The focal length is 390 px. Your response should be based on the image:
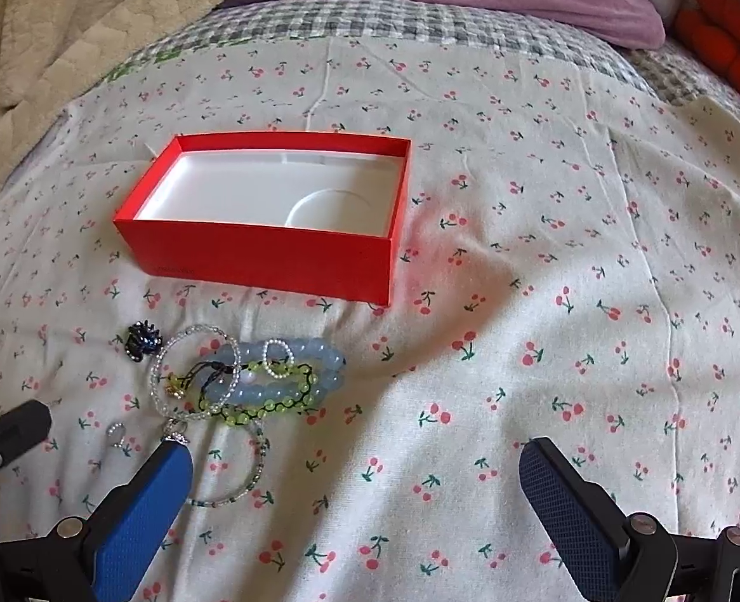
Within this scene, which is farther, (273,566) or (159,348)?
(159,348)

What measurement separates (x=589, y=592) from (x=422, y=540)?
0.370 feet

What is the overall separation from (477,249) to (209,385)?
0.187m

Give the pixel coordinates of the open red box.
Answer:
(260, 227)

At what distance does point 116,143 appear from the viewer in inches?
12.84

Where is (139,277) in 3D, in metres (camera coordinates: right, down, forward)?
(-0.165, -0.020, 0.247)

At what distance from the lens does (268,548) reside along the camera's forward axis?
158mm

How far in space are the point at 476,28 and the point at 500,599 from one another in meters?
0.549

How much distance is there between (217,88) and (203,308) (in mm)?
296

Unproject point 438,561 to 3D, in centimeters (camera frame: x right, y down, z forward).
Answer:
(3.3, 12.1, 15.2)

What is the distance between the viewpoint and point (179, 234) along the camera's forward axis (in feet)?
0.676

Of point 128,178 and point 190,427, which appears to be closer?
point 190,427

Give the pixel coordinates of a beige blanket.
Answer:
(101, 11)

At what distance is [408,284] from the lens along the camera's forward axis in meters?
0.242

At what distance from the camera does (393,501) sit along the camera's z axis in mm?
170

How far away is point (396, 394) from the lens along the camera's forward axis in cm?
18.5

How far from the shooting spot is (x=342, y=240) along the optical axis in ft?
0.628

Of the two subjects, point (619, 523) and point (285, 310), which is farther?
point (285, 310)

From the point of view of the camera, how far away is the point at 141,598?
0.136 metres
